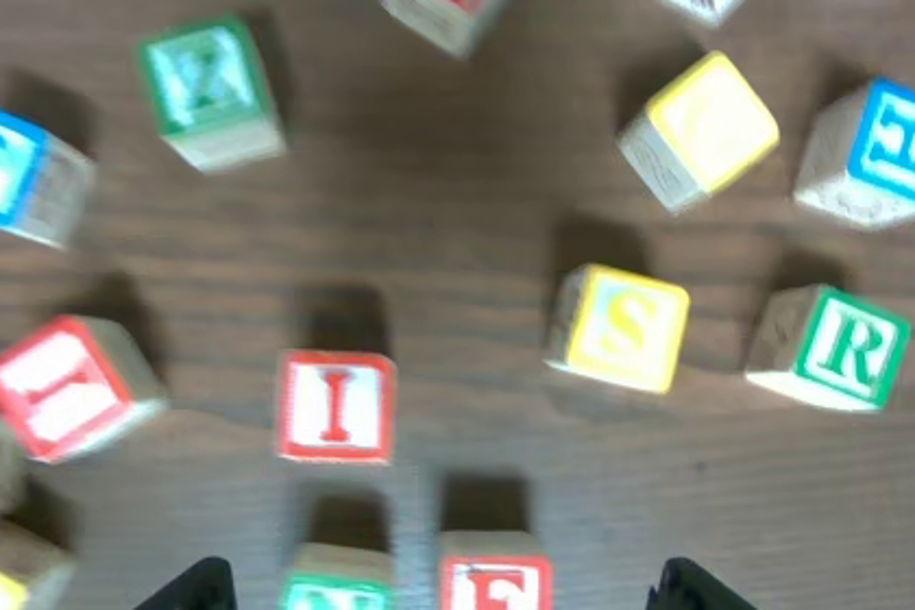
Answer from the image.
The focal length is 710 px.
If x runs from the photo's left edge rightward, is the green cube located at (203,66)'s x minus the yellow cube located at (619,314)'s x positive?
no
Turn the picture a quarter turn counterclockwise: would the green cube located at (203,66) be below or above the yellow cube located at (619,314)?
below
